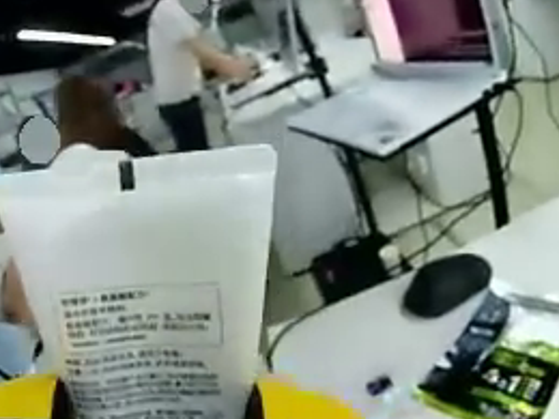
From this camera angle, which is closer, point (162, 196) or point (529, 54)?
point (162, 196)

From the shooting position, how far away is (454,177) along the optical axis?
1977 millimetres

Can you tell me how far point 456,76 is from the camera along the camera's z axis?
0.654m

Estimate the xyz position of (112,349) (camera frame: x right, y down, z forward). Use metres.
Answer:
(-0.034, 0.030, 0.089)

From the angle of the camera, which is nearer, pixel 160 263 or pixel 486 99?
pixel 160 263

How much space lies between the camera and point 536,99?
284.7cm

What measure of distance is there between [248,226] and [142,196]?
0.80 inches

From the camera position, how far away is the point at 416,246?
6.237 ft

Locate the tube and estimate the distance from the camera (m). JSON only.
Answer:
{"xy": [147, 364], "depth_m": 0.092}

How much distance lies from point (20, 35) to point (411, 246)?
4.501m

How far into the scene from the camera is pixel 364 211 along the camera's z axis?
170.2 cm

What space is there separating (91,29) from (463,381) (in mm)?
5142

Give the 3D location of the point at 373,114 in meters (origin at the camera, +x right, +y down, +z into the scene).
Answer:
(0.146, -0.138, 0.673)

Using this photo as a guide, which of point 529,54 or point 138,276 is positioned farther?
point 529,54

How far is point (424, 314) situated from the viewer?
43.1cm

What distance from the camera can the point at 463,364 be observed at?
1.159 feet

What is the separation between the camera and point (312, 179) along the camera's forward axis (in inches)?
70.44

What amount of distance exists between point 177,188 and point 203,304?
0.025 meters
